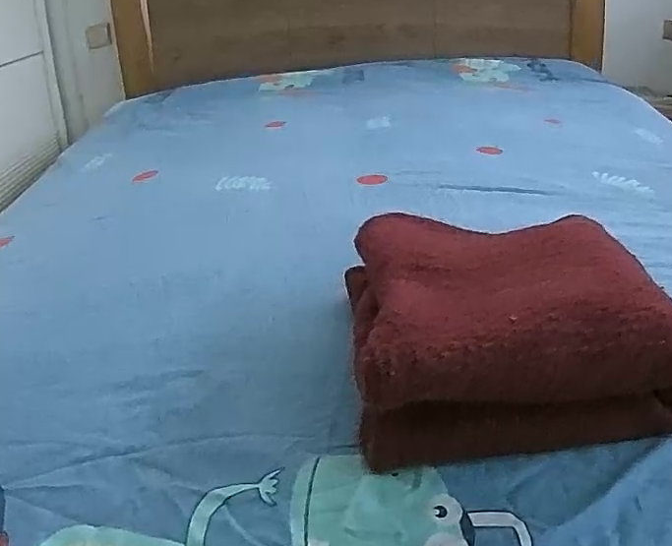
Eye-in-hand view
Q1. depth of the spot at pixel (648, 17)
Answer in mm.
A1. 1898 millimeters

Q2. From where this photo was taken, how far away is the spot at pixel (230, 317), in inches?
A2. 22.6 inches

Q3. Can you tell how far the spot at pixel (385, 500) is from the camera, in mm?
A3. 361 millimeters

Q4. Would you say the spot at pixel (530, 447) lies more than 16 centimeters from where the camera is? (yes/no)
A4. yes

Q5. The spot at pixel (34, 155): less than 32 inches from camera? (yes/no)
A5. no

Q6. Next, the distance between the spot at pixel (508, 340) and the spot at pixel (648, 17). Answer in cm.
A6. 212.3 centimeters

